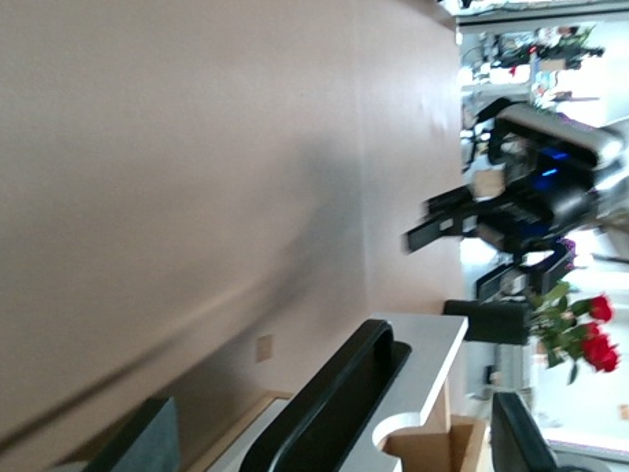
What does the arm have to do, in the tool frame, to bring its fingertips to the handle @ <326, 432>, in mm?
left by 13 mm, down by 66 mm and forward by 106 mm
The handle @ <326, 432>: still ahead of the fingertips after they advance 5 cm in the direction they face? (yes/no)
yes
